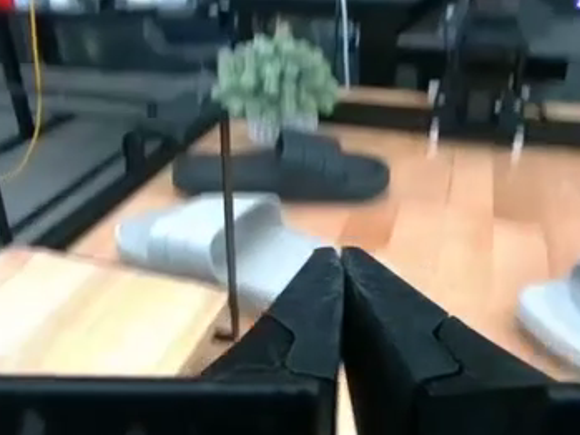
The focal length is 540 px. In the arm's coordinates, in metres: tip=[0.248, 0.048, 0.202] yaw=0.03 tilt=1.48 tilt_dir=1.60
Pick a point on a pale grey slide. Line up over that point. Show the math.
Pale grey slide: pixel (172, 239)
Where the gripper would land: below the picture
Gap right in the picture ≈ -0.101 m
Gap up in the picture ≈ 0.281 m
Picture right, in the arm's axes = (cos(yaw), sin(yaw)) = (cos(0.03), sin(0.03)) = (1.000, 0.030)
Picture up, in the arm's axes = (-sin(yaw), cos(yaw)) = (-0.030, 1.000)
Move = gap right × picture right + gap up × picture up = -0.101 × (1.000, 0.030) + 0.281 × (-0.030, 1.000) = (-0.109, 0.278) m
Goal = tip + move = (0.248, 0.048) + (-0.109, 0.278) = (0.139, 0.326) m
Length of the move = √((-0.109)² + 0.278²) = 0.299 m
Already lined up (within 0.02 m)? 0.299 ≥ 0.02, so no
